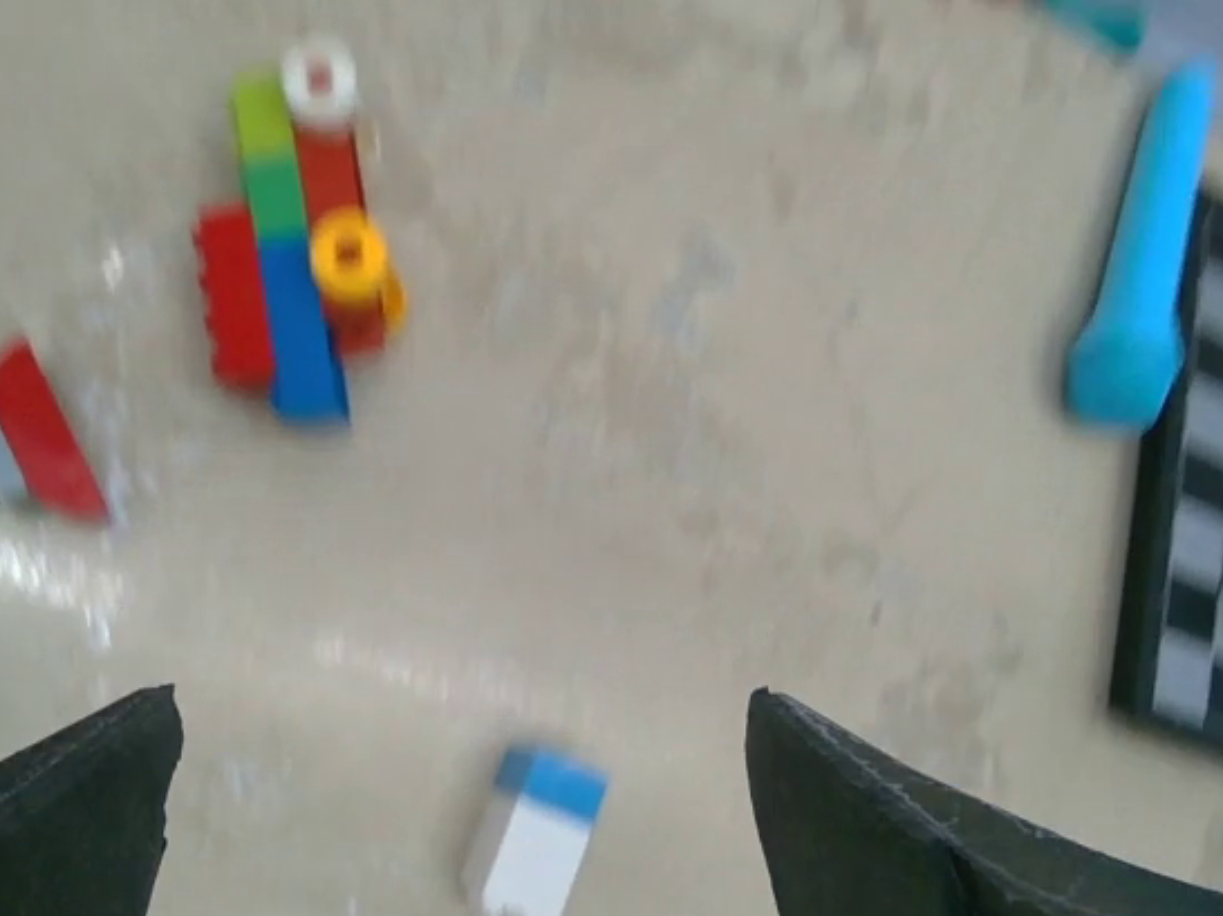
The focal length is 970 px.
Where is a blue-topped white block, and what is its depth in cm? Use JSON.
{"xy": [549, 789], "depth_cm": 35.7}
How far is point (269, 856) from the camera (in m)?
0.35
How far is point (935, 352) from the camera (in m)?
0.49
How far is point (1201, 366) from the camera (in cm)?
52.1
